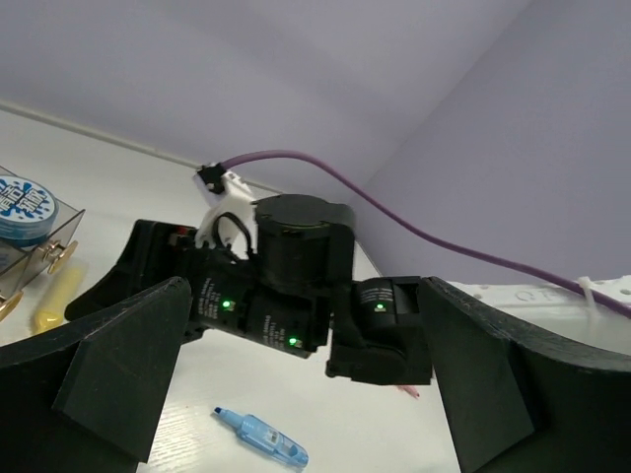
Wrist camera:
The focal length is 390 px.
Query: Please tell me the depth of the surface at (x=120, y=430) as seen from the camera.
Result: Roughly 99mm
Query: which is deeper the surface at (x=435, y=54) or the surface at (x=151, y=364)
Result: The surface at (x=435, y=54)
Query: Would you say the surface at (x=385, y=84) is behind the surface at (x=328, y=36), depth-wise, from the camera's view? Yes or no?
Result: Yes
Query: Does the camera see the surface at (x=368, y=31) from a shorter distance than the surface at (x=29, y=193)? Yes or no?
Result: No
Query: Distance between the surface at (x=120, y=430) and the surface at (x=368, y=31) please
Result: Roughly 775mm
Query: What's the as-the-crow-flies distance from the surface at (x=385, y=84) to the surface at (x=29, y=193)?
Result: Roughly 700mm
